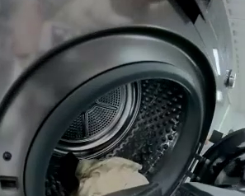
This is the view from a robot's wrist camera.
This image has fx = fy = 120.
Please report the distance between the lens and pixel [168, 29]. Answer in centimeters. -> 13.9
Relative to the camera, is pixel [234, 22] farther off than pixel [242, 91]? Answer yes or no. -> no
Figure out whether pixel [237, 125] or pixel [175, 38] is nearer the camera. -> pixel [175, 38]
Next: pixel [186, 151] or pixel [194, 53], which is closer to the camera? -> pixel [194, 53]
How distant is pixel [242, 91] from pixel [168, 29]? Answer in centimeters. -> 484.9
